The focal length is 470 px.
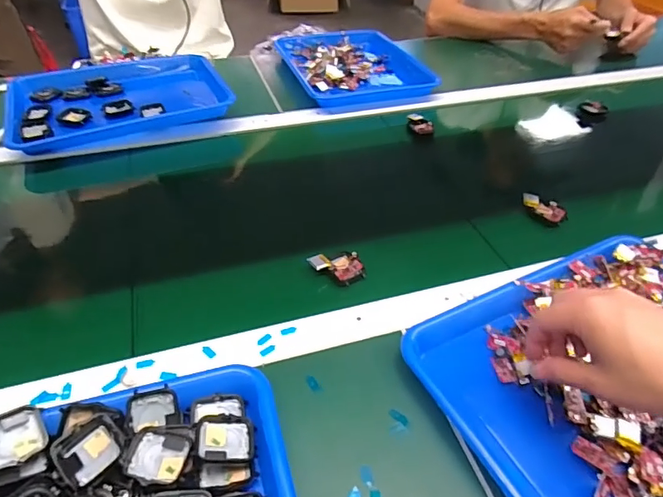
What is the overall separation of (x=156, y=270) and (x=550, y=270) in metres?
1.355

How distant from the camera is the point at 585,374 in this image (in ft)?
1.082

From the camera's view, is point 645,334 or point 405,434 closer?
point 645,334

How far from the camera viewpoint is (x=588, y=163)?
132.3cm

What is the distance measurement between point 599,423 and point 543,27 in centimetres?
86.7

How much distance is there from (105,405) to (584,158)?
53.96 inches

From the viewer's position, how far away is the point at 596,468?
354mm

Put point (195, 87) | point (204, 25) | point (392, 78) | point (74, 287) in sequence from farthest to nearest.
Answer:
point (74, 287)
point (204, 25)
point (392, 78)
point (195, 87)

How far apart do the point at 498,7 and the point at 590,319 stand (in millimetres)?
1038

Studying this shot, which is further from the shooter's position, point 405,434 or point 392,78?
point 392,78

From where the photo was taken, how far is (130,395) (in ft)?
1.192

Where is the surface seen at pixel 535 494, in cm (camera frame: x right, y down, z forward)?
(15.2, 18.3, 34.8)

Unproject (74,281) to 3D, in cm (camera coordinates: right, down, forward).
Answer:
(-77.0, 9.8, 139.7)

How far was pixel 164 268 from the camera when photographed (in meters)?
1.577

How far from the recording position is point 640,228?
1.247m

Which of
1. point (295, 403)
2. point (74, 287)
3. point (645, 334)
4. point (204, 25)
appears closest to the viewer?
point (645, 334)

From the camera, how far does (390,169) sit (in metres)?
1.339

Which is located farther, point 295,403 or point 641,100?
point 641,100

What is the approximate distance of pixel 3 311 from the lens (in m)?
1.197

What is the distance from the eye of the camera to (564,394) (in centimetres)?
38.7

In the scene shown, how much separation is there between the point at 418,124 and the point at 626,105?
76.7cm

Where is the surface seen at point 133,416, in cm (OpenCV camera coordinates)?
(-15.3, 13.0, 36.1)

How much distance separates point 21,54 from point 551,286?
128.1 cm
